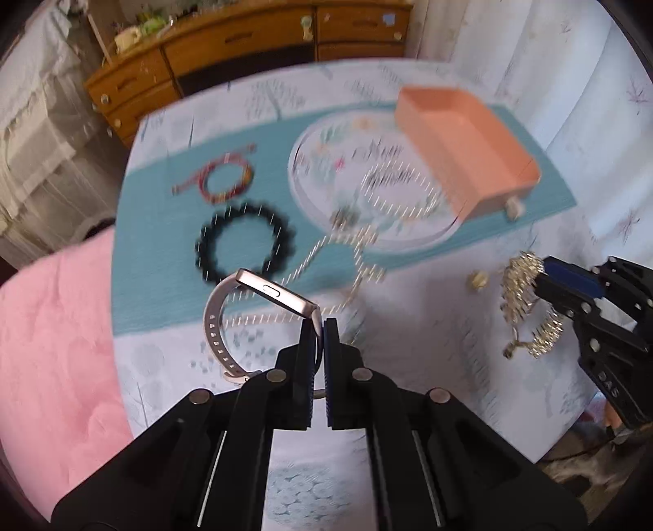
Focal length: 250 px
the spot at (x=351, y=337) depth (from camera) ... 19 cm
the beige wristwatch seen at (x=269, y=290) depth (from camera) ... 12 cm
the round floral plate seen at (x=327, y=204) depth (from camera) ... 23 cm
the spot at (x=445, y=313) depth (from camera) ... 19 cm
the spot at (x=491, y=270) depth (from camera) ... 20 cm
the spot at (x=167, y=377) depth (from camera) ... 18 cm
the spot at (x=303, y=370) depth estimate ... 8 cm
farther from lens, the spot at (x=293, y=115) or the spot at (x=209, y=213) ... The spot at (x=293, y=115)
